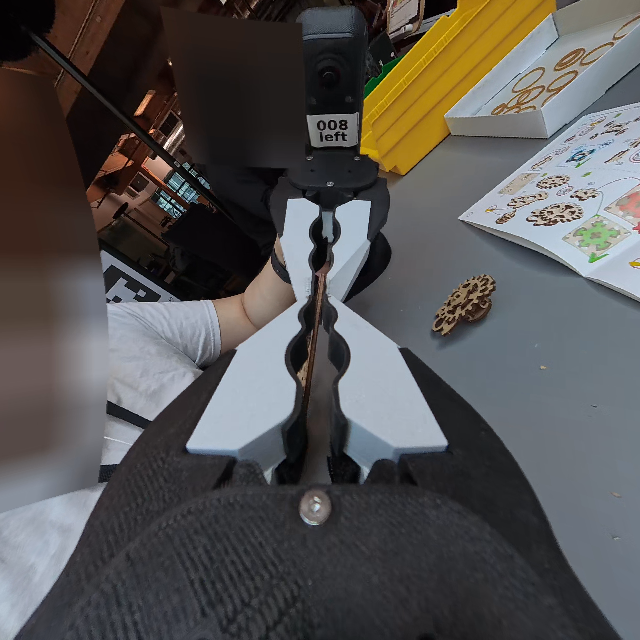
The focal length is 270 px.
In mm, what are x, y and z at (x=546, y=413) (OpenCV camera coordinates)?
(132, 55, 157)

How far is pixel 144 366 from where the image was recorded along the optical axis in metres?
0.36

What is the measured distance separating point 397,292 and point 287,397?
25.4 cm

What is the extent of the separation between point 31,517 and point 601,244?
48.4 cm

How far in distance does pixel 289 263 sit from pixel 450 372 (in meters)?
0.15

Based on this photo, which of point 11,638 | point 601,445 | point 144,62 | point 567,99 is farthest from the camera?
point 144,62

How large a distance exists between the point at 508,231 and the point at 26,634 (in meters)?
0.31

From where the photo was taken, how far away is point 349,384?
0.08 meters

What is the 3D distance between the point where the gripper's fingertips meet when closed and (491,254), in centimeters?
19.2

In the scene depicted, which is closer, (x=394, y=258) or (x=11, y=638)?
(x=11, y=638)

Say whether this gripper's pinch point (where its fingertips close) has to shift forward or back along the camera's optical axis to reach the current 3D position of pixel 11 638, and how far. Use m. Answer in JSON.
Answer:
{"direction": "forward", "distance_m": 0.029}

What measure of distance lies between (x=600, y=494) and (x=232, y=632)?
0.574 ft

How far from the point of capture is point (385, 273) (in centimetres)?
34.2

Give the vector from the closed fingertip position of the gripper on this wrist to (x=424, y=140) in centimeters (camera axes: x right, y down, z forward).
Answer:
(17.0, -27.6, 28.1)

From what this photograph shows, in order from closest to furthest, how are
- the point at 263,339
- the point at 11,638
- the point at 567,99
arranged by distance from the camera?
the point at 263,339, the point at 11,638, the point at 567,99

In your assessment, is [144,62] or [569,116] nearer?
[569,116]

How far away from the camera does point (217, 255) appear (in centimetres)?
125.0

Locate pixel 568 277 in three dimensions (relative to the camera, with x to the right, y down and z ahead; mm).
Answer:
(177, -30, 191)

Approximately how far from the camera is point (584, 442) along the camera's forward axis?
0.14m

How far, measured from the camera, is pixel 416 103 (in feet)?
1.31

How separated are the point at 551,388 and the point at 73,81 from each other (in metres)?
5.79

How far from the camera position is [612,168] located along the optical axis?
19.9cm

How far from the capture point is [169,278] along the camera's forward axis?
2.86 meters

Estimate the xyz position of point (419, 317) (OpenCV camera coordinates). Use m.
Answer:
(0.098, -0.002, 0.264)

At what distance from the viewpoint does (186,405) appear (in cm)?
7.5

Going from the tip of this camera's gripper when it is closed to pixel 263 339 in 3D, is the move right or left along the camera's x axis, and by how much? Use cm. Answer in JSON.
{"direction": "left", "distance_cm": 1.9}

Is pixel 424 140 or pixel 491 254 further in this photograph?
pixel 424 140
